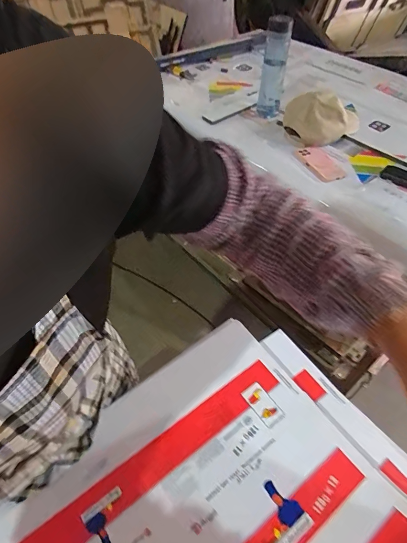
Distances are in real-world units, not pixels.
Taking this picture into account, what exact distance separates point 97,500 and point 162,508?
8.5 cm

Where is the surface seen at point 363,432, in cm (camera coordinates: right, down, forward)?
(24.5, 24.6, 51.7)

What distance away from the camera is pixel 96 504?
1.428ft

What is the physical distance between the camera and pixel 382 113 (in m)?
1.237

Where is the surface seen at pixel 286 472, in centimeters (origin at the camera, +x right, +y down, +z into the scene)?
(11.3, 27.3, 46.0)

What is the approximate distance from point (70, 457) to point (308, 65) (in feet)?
5.980

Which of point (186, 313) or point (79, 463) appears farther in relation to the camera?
point (186, 313)

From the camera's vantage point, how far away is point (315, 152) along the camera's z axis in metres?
1.006

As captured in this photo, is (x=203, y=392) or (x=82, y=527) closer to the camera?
(x=82, y=527)

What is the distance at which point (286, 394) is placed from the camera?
1.723ft

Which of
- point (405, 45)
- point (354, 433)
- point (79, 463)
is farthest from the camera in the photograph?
point (405, 45)

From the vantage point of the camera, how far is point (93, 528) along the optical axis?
418 millimetres

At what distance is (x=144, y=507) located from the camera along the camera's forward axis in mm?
434

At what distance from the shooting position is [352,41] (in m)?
2.298

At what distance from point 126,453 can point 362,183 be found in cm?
89.9

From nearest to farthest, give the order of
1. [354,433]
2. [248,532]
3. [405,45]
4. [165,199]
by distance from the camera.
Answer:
[165,199] < [248,532] < [354,433] < [405,45]

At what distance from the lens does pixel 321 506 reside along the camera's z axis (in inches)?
17.09

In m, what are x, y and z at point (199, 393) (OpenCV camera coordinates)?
(-0.006, 0.190, 0.526)

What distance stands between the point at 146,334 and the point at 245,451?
49.33 inches

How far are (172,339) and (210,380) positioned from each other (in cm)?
120.1

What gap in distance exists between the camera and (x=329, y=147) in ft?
3.449

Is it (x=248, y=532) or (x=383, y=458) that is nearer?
(x=248, y=532)

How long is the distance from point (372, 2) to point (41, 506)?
2.863m
